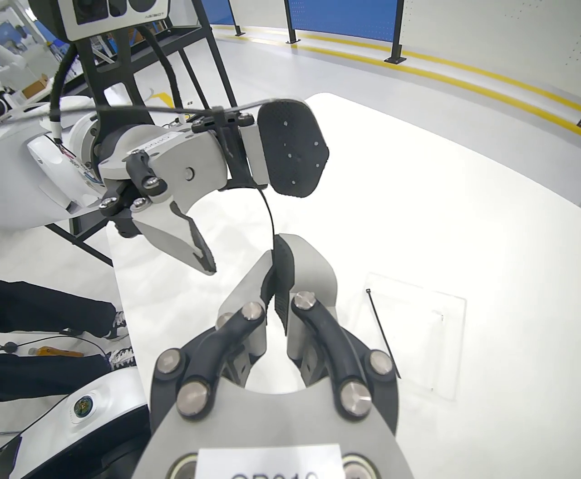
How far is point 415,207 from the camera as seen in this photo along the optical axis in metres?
0.31

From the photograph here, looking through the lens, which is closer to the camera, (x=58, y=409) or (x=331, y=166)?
(x=331, y=166)

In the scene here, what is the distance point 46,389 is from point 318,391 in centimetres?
87.5

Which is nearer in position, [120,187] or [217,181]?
[120,187]

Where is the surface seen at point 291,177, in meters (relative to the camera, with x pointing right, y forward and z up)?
(0.009, 0.145, 0.041)

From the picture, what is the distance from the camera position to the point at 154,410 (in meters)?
0.06

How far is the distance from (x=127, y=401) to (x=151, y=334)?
324 millimetres

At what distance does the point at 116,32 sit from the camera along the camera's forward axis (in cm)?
12.0

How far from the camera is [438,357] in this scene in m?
0.21

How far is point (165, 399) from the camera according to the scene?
2.47 inches

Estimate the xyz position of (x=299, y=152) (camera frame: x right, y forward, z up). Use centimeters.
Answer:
(1.4, 13.2, 5.2)

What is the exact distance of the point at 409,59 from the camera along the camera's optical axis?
62.72 inches

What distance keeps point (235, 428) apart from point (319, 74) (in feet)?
8.12

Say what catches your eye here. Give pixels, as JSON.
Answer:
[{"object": "zip tie", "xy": [270, 218]}]

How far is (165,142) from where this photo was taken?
135 mm

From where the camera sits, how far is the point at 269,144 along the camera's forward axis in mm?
136

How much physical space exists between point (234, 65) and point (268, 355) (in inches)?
122.07

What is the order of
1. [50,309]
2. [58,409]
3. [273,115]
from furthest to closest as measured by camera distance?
1. [50,309]
2. [58,409]
3. [273,115]
